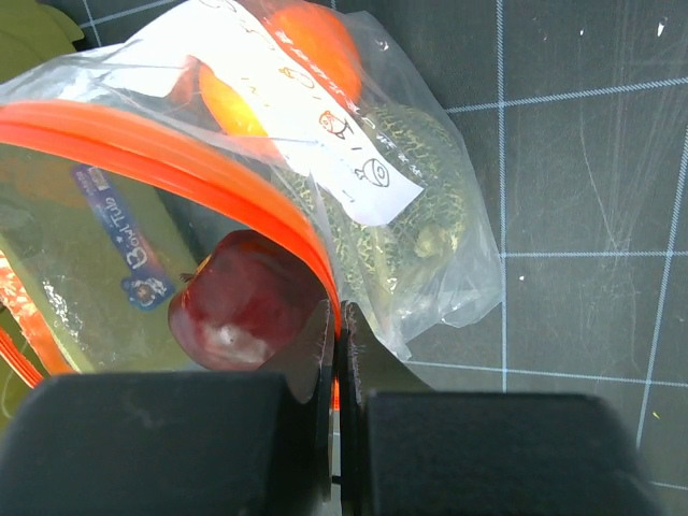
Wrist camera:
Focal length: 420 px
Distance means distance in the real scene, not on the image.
What distance is there between pixel (661,98) and pixel (503,298)? Tell me briefly.
=> approx 16.4 centimetres
Which is farther out, pixel (549,99) or pixel (503,298)? Answer in a sentence.
=> Pixel (503,298) is more distant.
How far is pixel (496,218) from where the picture was taken? Tell me briefly.
=> Looks like 30.6 centimetres.
